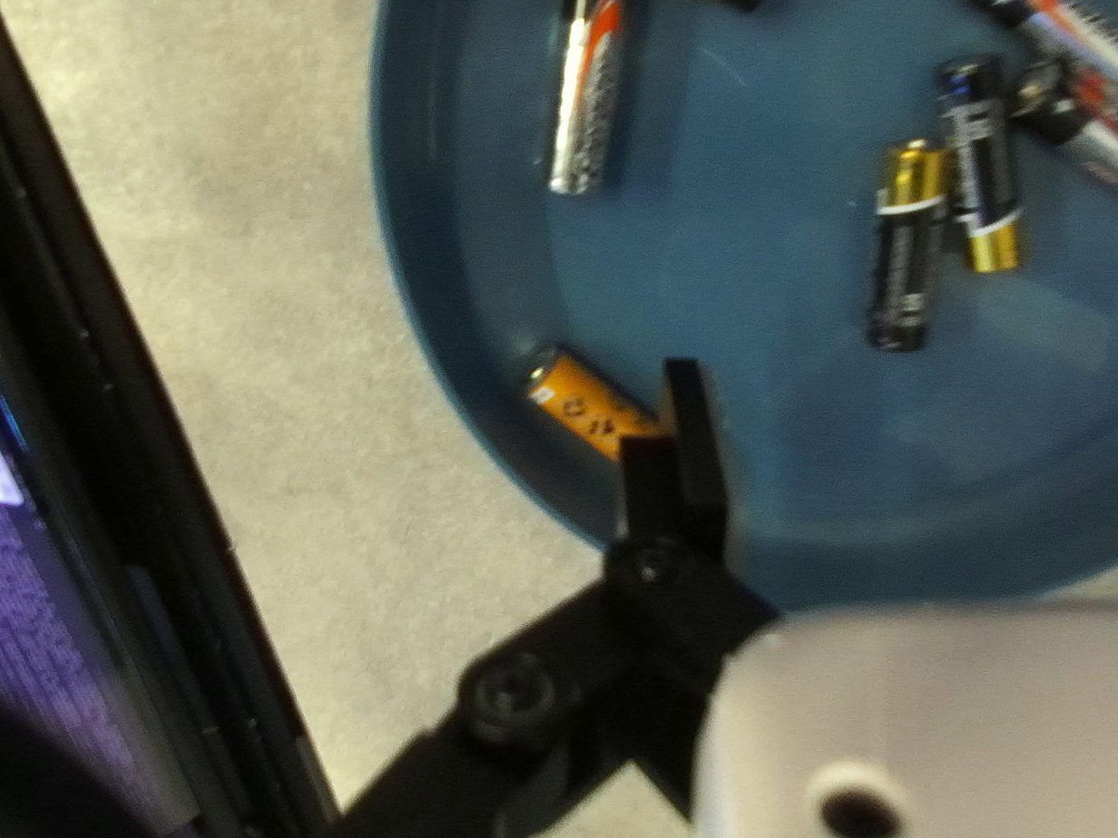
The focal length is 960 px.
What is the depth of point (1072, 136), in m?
0.214
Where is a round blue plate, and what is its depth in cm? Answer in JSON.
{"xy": [967, 469], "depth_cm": 26.1}
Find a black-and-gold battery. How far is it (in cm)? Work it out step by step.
Location: (913, 190)
Edges: (901, 351), (917, 140)
Size in pixels = √((917 - 901)² + (351 - 140)²) = 212 px
Real size ≈ 4.9 cm
Distance = focal length · real size / size in pixels = 960 · 4.9 / 212 = 22.2 cm
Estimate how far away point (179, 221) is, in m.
0.216
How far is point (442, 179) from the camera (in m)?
0.211
